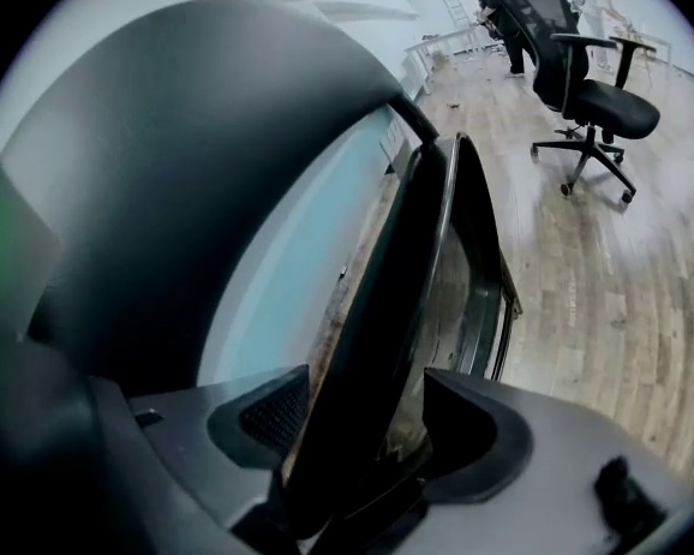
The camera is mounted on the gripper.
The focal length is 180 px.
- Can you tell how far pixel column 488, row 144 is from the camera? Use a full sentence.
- The scene depth at pixel column 488, row 144 is 93.1 centimeters.
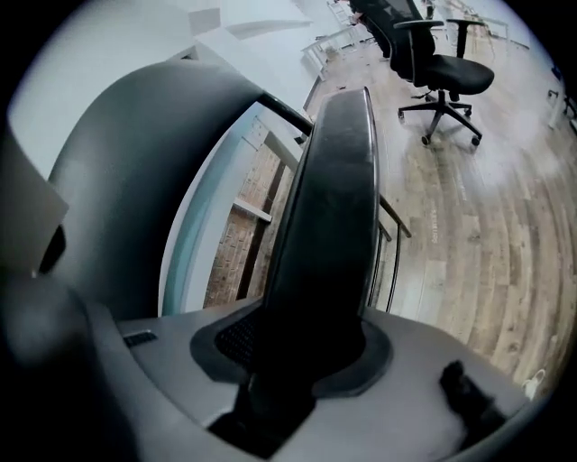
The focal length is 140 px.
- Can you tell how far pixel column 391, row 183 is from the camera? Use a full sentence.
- The scene depth at pixel column 391, row 183 is 71.4 centimeters.
